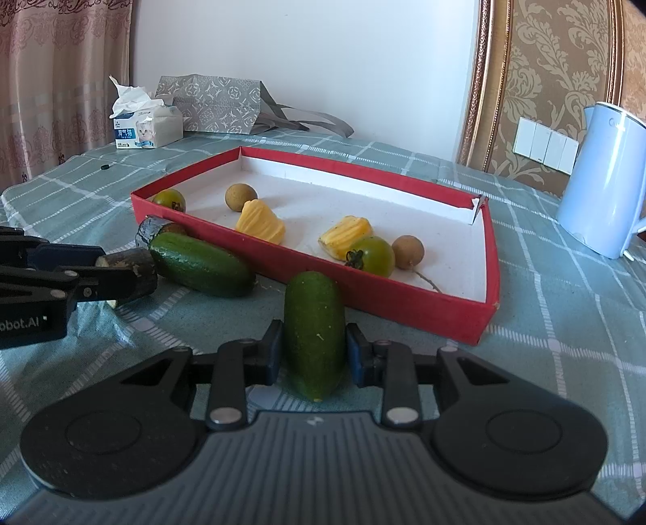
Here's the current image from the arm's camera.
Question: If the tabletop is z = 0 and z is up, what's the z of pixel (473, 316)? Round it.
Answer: 3 cm

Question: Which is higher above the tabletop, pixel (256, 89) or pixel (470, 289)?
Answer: pixel (256, 89)

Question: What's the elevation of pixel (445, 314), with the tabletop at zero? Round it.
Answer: 2 cm

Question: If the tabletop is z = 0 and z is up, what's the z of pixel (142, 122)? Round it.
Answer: 6 cm

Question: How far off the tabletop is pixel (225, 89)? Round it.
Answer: 10 cm

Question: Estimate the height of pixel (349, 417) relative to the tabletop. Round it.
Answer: 8 cm

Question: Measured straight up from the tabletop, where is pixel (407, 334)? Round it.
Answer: 0 cm

